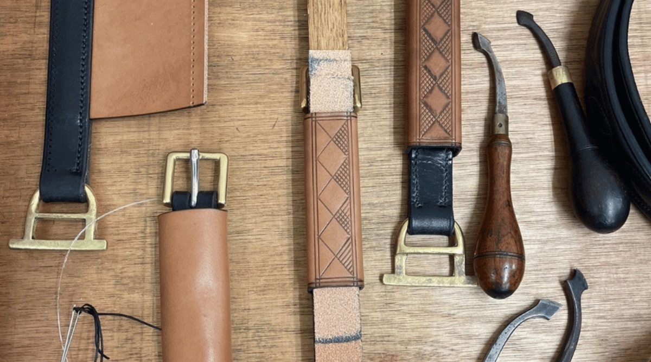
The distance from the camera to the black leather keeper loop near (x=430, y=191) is 0.540 meters.
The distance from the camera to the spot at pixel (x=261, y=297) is 0.538 meters.
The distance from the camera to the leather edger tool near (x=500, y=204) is 0.528 meters.
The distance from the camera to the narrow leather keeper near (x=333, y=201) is 0.532 meters.
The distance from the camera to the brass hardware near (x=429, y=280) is 0.532 meters.
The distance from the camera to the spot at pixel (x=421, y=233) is 0.538 meters.
